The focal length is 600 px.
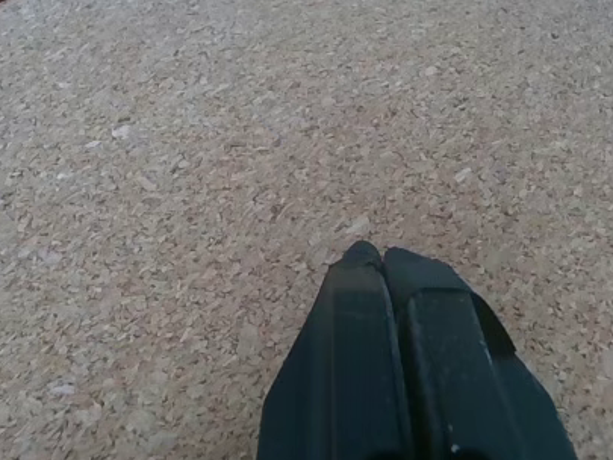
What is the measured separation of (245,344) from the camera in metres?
0.104

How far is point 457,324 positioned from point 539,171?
6.6 cm

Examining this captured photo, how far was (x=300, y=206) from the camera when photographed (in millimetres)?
123

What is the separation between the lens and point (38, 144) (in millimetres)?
141

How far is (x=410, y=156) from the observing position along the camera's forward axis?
13.0 cm

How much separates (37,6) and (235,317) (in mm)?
131

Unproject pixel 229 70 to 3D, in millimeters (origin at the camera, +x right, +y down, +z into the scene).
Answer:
(-20, -41, 155)

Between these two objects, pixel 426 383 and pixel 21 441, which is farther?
pixel 21 441

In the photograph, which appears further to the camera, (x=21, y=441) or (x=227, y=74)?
(x=227, y=74)

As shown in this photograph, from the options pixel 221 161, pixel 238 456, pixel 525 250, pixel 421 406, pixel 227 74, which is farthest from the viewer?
pixel 227 74

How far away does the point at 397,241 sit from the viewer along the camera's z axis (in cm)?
11.6

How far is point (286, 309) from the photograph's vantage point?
10.8cm

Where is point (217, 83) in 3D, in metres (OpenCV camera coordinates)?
(-0.022, -0.037, 0.151)

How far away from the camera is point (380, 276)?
8.6 cm

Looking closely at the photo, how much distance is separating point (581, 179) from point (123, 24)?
130mm

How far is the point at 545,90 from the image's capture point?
0.464ft

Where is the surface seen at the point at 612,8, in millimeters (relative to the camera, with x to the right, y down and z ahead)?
(85, -62, 161)

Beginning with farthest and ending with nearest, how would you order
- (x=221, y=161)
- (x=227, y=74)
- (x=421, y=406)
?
(x=227, y=74), (x=221, y=161), (x=421, y=406)

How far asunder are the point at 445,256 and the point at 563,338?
0.083 ft

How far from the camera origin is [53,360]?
105mm

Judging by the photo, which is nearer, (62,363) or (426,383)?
(426,383)

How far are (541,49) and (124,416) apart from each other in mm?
130

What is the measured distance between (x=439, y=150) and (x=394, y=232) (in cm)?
2.6
